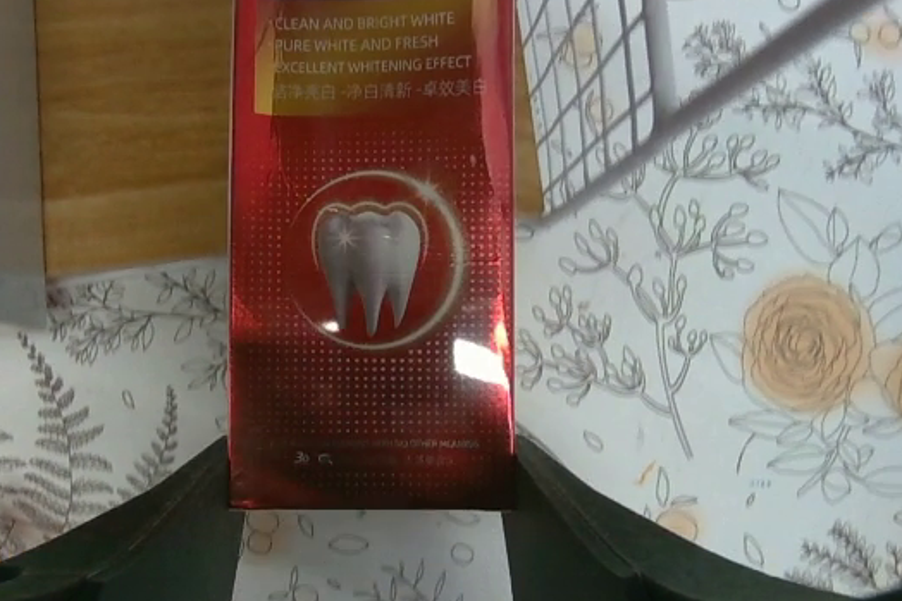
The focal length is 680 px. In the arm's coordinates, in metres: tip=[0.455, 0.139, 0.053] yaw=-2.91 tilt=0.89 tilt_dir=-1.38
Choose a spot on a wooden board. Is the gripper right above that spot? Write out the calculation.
Wooden board: at (133, 19)
Going straight down, the gripper lands at: (374, 450)
Gap right in the image ≈ -0.061 m
Gap up in the image ≈ 0.105 m
Image right, in the arm's axes = (cos(yaw), sin(yaw)) = (cos(-2.91), sin(-2.91)) = (-0.973, -0.230)
Image up, in the arm's axes = (-sin(yaw), cos(yaw)) = (0.230, -0.973)
Move = gap right * image right + gap up * image up = -0.061 * (-0.973, -0.230) + 0.105 * (0.230, -0.973) = (0.084, -0.088) m
Goal = tip + move = (0.455, 0.139) + (0.084, -0.088) = (0.539, 0.051) m
Distance to move = sqrt(0.084^2 + (-0.088)^2) = 0.122 m
Lined up (within 0.02 m)? 0.122 >= 0.02, so no
